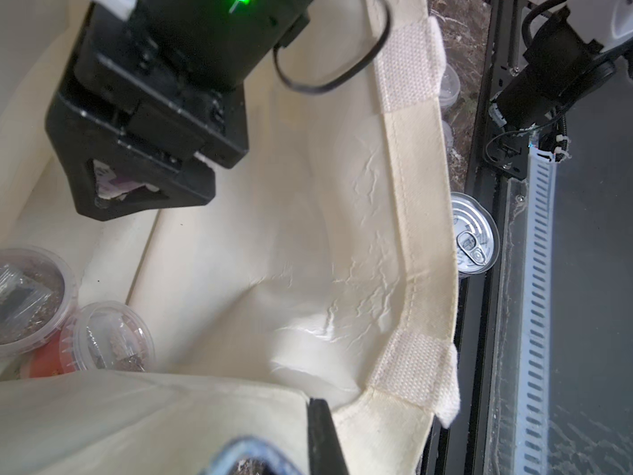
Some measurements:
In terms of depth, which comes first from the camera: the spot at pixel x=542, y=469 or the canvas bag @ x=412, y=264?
The canvas bag @ x=412, y=264.
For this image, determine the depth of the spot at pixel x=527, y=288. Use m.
Approximately 0.375 metres.
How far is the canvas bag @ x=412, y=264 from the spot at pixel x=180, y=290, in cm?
Approximately 20.9 centimetres.
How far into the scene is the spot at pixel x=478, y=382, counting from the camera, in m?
Approximately 0.322 metres.
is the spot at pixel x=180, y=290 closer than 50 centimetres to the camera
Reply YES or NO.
YES.
